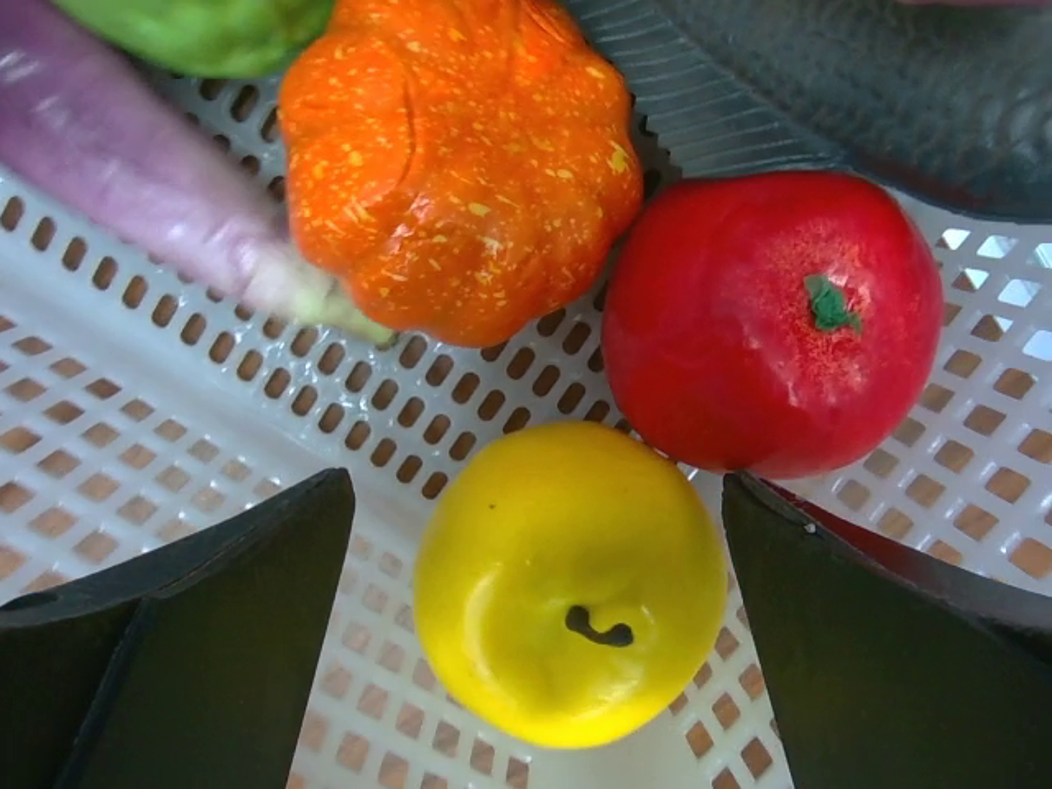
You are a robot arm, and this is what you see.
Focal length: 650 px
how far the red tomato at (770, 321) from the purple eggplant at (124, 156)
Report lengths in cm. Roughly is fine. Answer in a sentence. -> The distance separating the red tomato at (770, 321) and the purple eggplant at (124, 156) is roughly 15 cm.
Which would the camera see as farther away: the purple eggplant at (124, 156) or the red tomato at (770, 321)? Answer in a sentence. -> Out of the purple eggplant at (124, 156) and the red tomato at (770, 321), the one further from the camera is the purple eggplant.
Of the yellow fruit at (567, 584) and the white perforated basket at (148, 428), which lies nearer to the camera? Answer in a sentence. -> Comparing the yellow fruit at (567, 584) with the white perforated basket at (148, 428), the nearer to the camera is the yellow fruit.
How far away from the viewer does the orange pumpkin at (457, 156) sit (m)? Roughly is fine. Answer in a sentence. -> From the lens, the orange pumpkin at (457, 156) is about 0.12 m away.
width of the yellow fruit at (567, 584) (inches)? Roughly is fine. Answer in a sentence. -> To grasp the yellow fruit at (567, 584), the gripper must open about 3 in.
